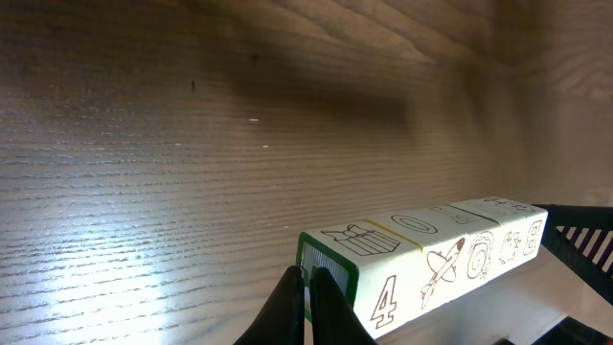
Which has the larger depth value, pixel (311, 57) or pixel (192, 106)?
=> Pixel (311, 57) is the farther one.
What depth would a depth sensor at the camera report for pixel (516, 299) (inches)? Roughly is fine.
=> Roughly 19 inches from the viewpoint.
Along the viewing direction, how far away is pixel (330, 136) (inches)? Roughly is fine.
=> Approximately 9 inches.
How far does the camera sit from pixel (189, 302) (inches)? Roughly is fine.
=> 7 inches from the camera.
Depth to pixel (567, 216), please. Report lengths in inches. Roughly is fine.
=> Looks like 7 inches.
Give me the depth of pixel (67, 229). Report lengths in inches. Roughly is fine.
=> The depth is 6 inches.
